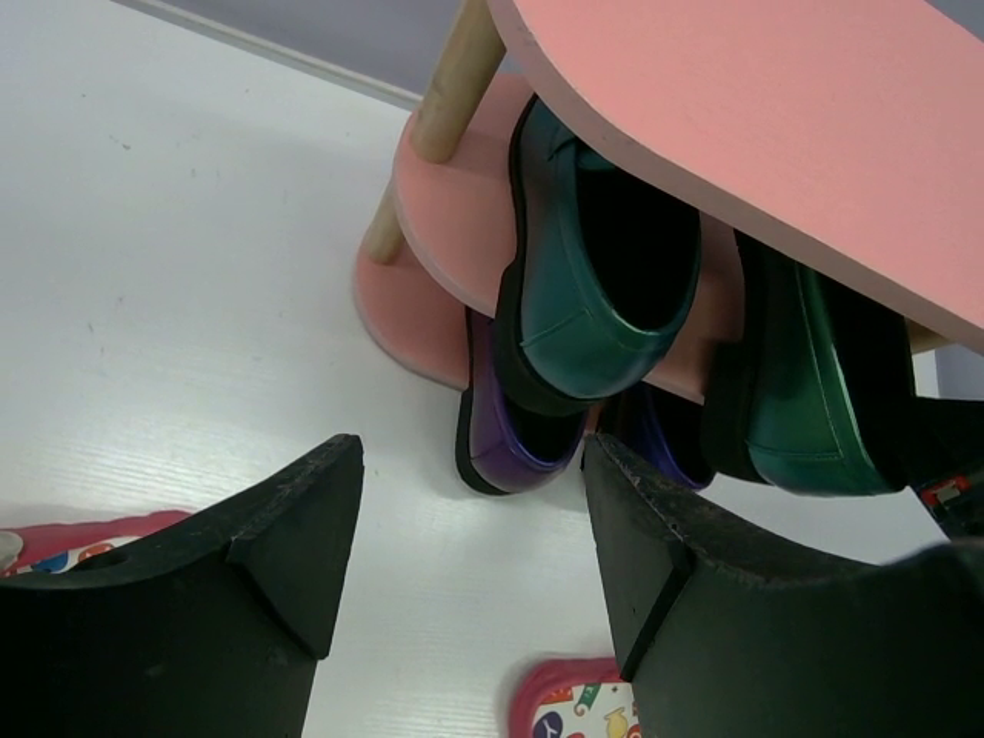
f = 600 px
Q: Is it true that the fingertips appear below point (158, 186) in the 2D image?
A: yes
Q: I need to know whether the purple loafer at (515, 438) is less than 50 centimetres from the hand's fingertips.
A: yes
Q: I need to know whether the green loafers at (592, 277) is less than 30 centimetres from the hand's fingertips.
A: yes
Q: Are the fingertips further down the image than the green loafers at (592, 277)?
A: yes
